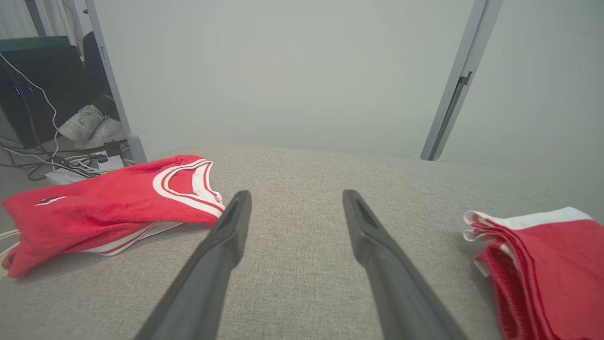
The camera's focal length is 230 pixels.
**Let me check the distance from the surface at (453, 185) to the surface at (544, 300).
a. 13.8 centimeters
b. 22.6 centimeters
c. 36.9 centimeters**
b

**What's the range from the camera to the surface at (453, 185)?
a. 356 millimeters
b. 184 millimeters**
a

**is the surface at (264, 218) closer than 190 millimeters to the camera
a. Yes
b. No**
b

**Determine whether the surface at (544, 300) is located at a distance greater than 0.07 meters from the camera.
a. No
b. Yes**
b

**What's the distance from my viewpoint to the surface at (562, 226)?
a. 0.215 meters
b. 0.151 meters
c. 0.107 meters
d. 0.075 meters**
a

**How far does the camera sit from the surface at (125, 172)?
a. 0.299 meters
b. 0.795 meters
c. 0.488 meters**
a

